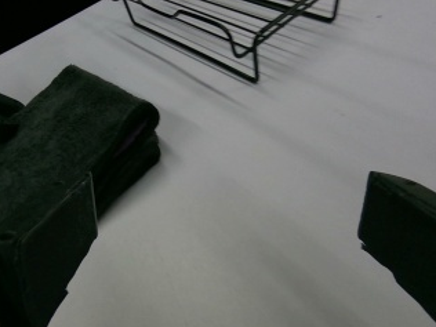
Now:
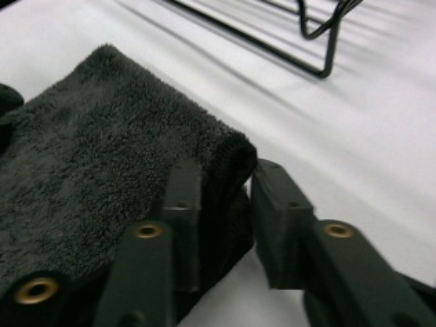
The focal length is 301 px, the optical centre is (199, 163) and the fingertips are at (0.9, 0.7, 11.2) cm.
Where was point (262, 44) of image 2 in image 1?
[216, 62]
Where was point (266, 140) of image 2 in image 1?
[217, 120]
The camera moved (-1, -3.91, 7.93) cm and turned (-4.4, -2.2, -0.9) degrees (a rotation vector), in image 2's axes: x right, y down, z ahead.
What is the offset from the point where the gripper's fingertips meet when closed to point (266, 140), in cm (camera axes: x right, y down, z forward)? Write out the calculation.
Same point in image 1: (217, 120)
Lens distortion: small
With the camera's turn undone = (217, 120) rotated by (4.4, 2.2, 0.9) degrees = (230, 96)
Shift in y = 96 - 140 = -44 px
Pixels from centre = 96 - 163 = -67 px
Depth = (focal length * move down - pixels from centre * move ahead) / shift = (301 * (-3.91) - (-67) * 7.93) / (-44) = (-1176.91 - (-531.31)) / (-44) = -645.6 / (-44) = 14.7 cm
Right of the camera = (x - centre x) * depth / focal length = (266 - 199) * 14.7 / 301 = 3.3 cm
Down from the camera = (y - centre y) * depth / focal length = (140 - 163) * 14.7 / 301 = -1.1 cm
Offset = (right, down, depth) - fingertips = (3.3, -1.1, 14.7) - (0.9, 0.7, 11.2) = (2.4, -1.8, 3.5) cm
Is that point where the fingertips would close? no
